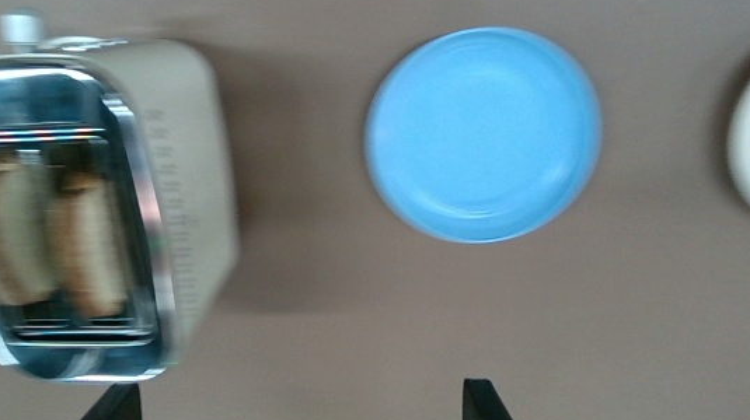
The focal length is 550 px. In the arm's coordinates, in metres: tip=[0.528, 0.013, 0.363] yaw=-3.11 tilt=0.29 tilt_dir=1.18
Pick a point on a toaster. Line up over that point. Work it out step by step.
Toaster: pixel (80, 151)
Going straight down, the gripper lands at: (374, 120)
Gap right in the image ≈ -0.188 m
Gap up in the image ≈ 0.014 m, after correcting for the viewing angle (in raw pixels, the point is below the landing spot)
Image right, in the arm's axes = (cos(yaw), sin(yaw)) = (cos(-3.11), sin(-3.11)) = (-1.000, -0.032)
Image up, in the arm's axes = (-sin(yaw), cos(yaw)) = (0.032, -1.000)
Move = gap right × image right + gap up × image up = -0.188 × (-1.000, -0.032) + 0.014 × (0.032, -1.000) = (0.188, -0.008) m
New position = tip + move = (0.528, 0.013) + (0.188, -0.008) = (0.716, 0.005) m
Distance to move = √(0.188² + (-0.008)²) = 0.188 m
Lined up to begin with (within 0.02 m)? 0.188 ≥ 0.02, so no
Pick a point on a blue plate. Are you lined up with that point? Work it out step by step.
Blue plate: pixel (482, 125)
Going straight down, the gripper lands at: (374, 120)
Gap right in the image ≈ 0.099 m
Gap up in the image ≈ -0.007 m
Image right, in the arm's axes = (cos(yaw), sin(yaw)) = (cos(-3.11), sin(-3.11)) = (-1.000, -0.032)
Image up, in the arm's axes = (-sin(yaw), cos(yaw)) = (0.032, -1.000)
Move = gap right × image right + gap up × image up = 0.099 × (-1.000, -0.032) + (-0.007) × (0.032, -1.000) = (-0.099, 0.004) m
New position = tip + move = (0.528, 0.013) + (-0.099, 0.004) = (0.429, 0.017) m
Distance to move = √((-0.099)² + 0.004²) = 0.099 m
Lined up (within 0.02 m)? 0.099 ≥ 0.02, so no
